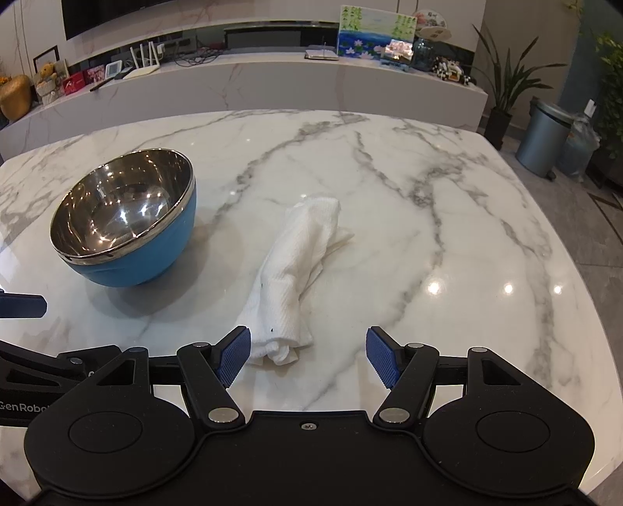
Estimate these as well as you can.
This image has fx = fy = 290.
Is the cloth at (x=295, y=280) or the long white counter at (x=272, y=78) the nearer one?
The cloth
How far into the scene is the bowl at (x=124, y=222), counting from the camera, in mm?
About 216 millimetres
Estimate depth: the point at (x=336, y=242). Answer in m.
About 0.255 metres
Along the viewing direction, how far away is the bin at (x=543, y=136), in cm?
About 106.8 centimetres
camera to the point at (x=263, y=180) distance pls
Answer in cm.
About 31.1 centimetres
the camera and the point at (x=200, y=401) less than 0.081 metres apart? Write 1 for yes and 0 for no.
1
